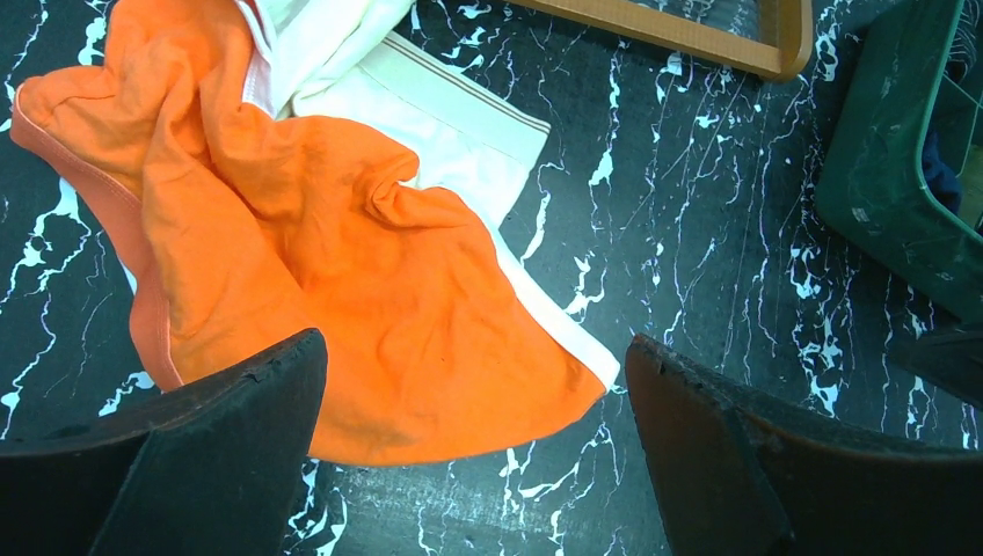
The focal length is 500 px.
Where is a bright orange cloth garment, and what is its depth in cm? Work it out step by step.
Position in the image: (275, 236)
Endpoints: (84, 67), (471, 454)
Size in the image = √((471 - 84)² + (454 - 67)²) = 547 px
True size ≈ 27.3 cm
Depth = focal length · true size / size in the image = 500 · 27.3 / 547 = 25.0 cm
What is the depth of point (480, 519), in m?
0.295
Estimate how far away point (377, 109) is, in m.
0.292
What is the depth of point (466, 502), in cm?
29.3
